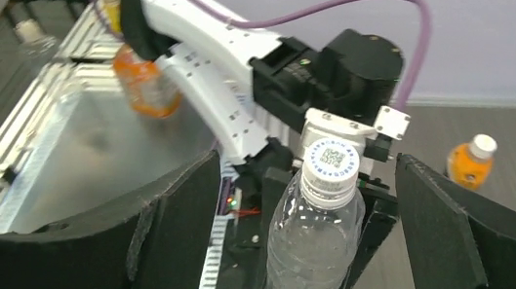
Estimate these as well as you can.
If a bug swapped left and right in a detector, which object would it wrongly call the left one, the orange bottle @ (471, 160) or the white cap @ (330, 167)? the orange bottle
If the two were slid sideways, each keeping its distance from the camera, until they overlapped in the picture, which of the orange bottle @ (471, 160) or the white cap @ (330, 167) would be on top? the white cap
Which side edge of the image does the white cap @ (330, 167) fail to be nearer to than the orange bottle @ (471, 160), left or right? right
